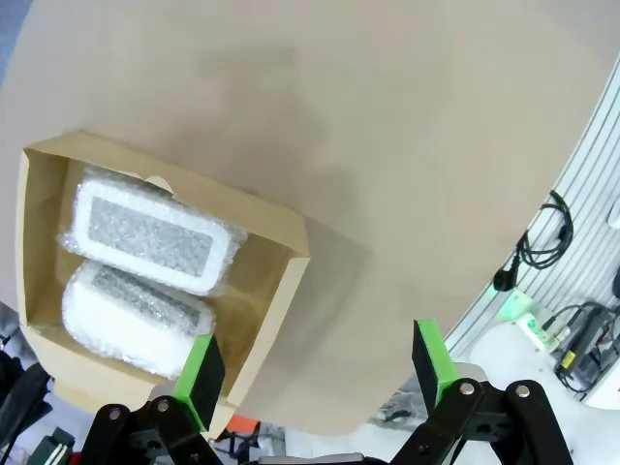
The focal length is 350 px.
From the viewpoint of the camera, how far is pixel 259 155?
1.002 feet

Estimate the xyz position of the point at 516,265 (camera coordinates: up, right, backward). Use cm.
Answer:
(-4.4, 33.3, -51.2)

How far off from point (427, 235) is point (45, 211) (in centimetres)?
37.6

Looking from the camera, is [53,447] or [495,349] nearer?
[495,349]

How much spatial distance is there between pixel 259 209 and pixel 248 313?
0.428ft

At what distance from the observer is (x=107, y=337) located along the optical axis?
268 mm

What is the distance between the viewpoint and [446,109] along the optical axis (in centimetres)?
30.2

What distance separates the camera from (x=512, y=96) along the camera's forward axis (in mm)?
299

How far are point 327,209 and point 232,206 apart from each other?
0.324 ft

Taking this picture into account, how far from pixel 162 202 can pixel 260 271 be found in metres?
0.129

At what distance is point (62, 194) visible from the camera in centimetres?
28.9

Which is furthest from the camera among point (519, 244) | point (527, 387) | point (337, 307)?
point (519, 244)

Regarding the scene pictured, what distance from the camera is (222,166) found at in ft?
1.004

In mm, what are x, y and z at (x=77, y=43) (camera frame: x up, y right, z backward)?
(183, -221, -238)

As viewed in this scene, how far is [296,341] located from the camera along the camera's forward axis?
1.295ft

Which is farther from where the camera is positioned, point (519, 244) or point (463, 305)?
point (519, 244)

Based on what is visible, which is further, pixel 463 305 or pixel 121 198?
pixel 463 305

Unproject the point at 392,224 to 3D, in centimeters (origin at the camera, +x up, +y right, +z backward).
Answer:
(1.5, 7.9, -34.5)

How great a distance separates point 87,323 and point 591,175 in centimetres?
76.4

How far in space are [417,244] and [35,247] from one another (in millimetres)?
376

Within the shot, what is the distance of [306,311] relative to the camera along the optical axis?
1.242 feet

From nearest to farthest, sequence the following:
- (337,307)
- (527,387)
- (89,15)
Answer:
1. (527,387)
2. (89,15)
3. (337,307)

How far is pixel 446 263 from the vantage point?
37.1 centimetres
